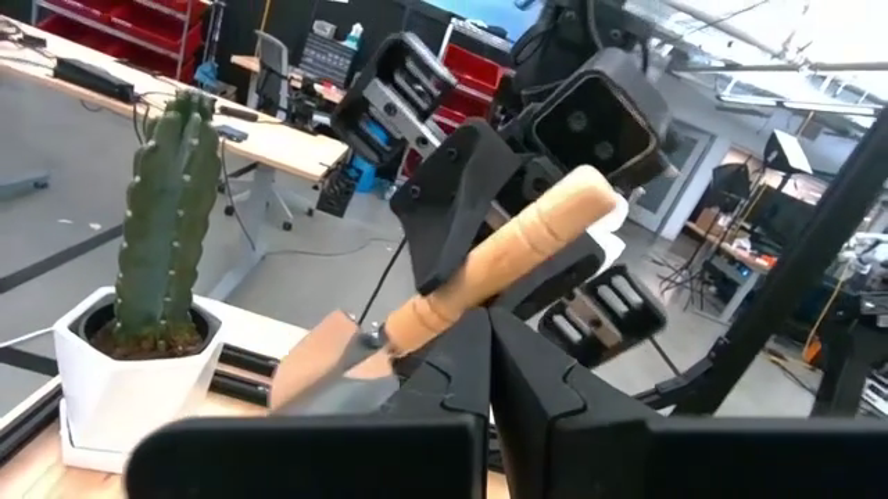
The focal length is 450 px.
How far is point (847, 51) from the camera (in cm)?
381.2
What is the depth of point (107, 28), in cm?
383.7
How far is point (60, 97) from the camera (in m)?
3.56
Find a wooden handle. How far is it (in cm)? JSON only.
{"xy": [577, 201], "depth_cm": 13.0}
